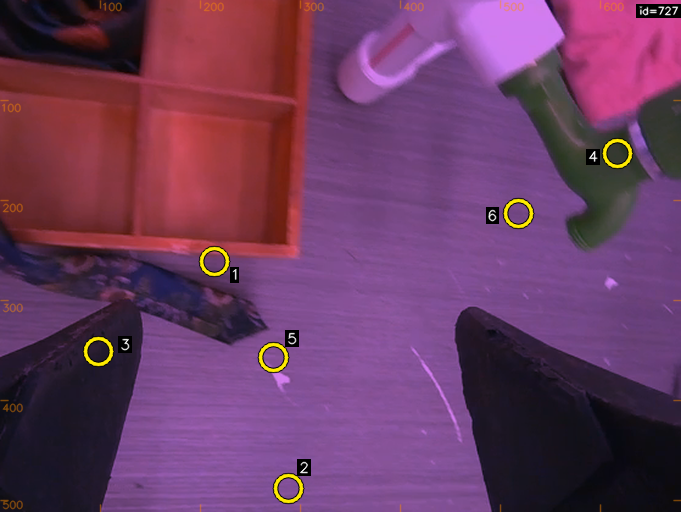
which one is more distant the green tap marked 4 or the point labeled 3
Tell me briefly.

That's the green tap marked 4.

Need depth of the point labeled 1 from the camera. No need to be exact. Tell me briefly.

It's roughly 33 centimeters from the lens.

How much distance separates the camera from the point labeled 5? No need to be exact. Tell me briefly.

34 centimeters from the camera.

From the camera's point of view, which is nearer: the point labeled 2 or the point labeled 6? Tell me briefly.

The point labeled 2.

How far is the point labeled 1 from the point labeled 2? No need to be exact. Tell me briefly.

About 16 centimeters apart.

